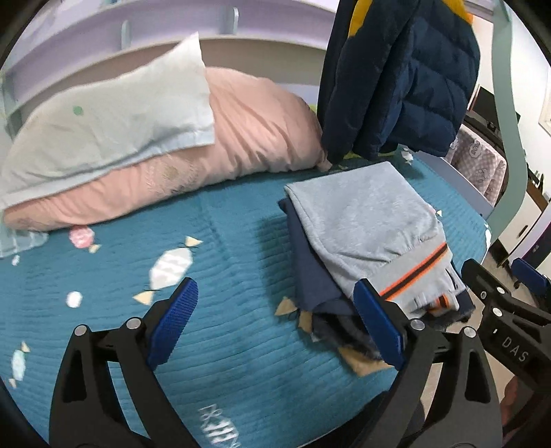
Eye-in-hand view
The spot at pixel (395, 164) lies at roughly 25.9 in from the camera.
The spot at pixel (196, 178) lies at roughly 16.8 in from the camera.
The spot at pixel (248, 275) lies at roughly 12.7 in from the camera.
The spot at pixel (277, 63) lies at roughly 30.3 in from the camera.
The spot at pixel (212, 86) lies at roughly 15.0 in from the camera.
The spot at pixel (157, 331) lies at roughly 2.7 in from the camera.
